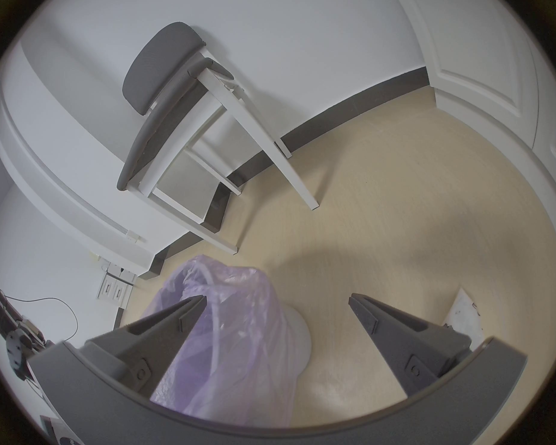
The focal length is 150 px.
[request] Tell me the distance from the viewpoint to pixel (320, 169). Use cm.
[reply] The depth is 52cm.
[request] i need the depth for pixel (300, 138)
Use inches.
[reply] 26in.
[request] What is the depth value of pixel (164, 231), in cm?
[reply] I'd say 76cm.
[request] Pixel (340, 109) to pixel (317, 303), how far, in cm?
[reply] Around 73cm, point to point.
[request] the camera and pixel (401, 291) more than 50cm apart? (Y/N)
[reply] N.
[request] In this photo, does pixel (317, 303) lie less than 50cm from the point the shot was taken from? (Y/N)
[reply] Y.
